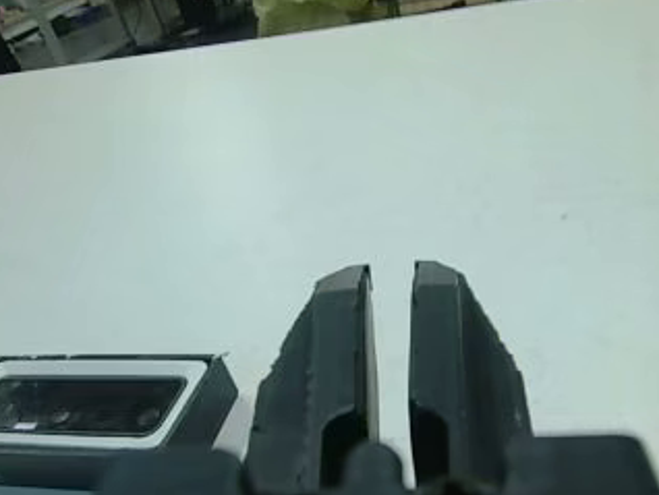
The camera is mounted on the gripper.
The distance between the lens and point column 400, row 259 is 293mm.
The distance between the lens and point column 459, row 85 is 464mm.
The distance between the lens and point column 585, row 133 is 353mm.
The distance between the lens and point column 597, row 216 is 282mm.
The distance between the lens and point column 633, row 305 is 227mm.
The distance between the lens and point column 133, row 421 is 214mm.
